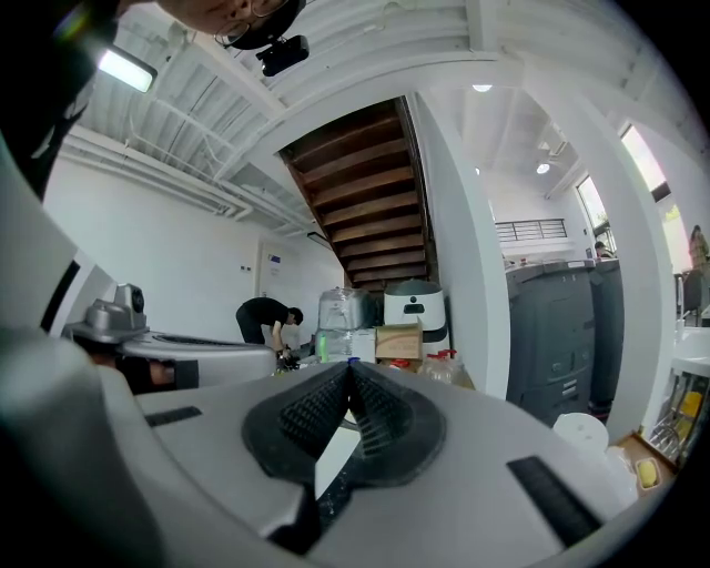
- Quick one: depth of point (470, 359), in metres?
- 0.728 metres.
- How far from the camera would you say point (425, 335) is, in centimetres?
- 116.1 centimetres.
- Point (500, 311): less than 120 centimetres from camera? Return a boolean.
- True
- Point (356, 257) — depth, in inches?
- 93.5 inches.
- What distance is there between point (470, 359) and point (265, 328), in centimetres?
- 263.0 centimetres.
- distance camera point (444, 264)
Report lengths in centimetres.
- 157.6 centimetres.
